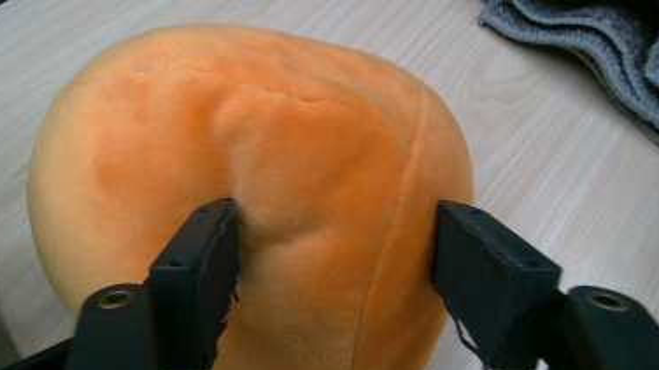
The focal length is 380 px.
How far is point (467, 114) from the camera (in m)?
0.202
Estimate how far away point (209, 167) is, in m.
0.090
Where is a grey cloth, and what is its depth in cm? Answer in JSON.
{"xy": [598, 53], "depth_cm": 18.5}
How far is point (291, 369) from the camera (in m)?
0.095
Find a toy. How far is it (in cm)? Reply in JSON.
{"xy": [284, 132], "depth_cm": 8.6}
